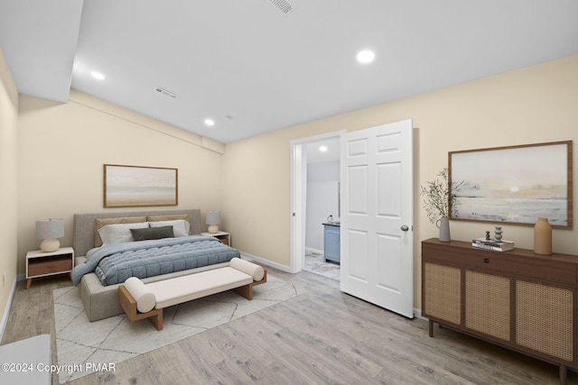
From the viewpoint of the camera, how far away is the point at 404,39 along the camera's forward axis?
2207 millimetres

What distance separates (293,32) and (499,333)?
9.93 ft

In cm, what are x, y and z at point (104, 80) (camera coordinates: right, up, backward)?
(-263, 160, -382)

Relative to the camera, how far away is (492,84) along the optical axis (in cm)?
248

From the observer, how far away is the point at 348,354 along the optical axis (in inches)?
89.0

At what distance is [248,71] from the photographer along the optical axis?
3.07 metres

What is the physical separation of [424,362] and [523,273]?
3.37ft

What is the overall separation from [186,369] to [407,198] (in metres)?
2.60

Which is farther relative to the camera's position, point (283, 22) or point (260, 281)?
point (260, 281)

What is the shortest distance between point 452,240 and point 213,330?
8.36 ft

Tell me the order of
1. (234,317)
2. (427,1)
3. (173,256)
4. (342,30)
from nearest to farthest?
1. (427,1)
2. (342,30)
3. (234,317)
4. (173,256)

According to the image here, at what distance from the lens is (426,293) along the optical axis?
258 centimetres

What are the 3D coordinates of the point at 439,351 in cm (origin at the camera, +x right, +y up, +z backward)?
(130, -137, -231)

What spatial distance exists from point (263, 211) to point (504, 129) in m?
3.72

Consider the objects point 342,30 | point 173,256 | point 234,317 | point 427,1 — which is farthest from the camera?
point 173,256

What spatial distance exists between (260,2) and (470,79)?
2.08 meters

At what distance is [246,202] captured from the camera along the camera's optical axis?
5.50 m

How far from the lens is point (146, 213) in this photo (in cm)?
508

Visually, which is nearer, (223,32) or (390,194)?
(223,32)

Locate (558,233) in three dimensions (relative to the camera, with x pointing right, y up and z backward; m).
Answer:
(2.19, -0.33, -2.17)

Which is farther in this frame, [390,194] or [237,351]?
[390,194]

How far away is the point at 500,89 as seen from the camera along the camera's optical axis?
2.44m

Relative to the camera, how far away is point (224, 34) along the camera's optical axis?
2.52 meters
